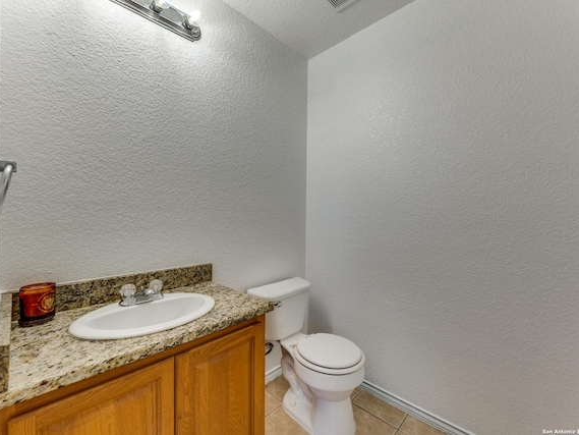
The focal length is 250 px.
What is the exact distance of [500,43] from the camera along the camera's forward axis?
3.81 feet

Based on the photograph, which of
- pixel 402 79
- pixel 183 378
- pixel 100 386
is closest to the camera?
pixel 100 386

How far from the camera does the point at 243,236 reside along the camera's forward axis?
5.29 ft

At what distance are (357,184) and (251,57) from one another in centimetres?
109

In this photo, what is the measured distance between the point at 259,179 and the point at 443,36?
1331 millimetres

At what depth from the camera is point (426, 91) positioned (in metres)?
1.39

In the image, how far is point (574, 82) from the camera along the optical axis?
988mm

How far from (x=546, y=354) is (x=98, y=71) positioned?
7.58ft

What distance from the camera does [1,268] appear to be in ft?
3.11

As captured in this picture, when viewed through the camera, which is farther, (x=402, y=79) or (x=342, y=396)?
(x=402, y=79)

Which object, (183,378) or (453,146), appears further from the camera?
(453,146)

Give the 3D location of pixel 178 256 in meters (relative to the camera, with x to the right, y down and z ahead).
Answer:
(-0.57, 0.20, 1.35)

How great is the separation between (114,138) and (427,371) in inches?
78.8

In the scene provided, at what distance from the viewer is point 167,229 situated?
1303mm

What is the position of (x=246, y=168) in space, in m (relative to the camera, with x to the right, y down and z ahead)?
(-0.26, -0.31, 1.62)

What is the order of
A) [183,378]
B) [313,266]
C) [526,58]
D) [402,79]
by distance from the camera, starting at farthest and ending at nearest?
1. [313,266]
2. [402,79]
3. [526,58]
4. [183,378]

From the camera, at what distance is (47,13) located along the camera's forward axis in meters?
1.02

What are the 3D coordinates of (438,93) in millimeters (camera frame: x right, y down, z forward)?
(832, -691, 1346)

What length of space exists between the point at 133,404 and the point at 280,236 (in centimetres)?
120

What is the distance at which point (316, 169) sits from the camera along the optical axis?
1.93 metres

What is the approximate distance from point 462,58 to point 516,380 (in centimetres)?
163

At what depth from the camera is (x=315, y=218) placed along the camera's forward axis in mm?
1944

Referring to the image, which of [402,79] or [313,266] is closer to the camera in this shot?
[402,79]
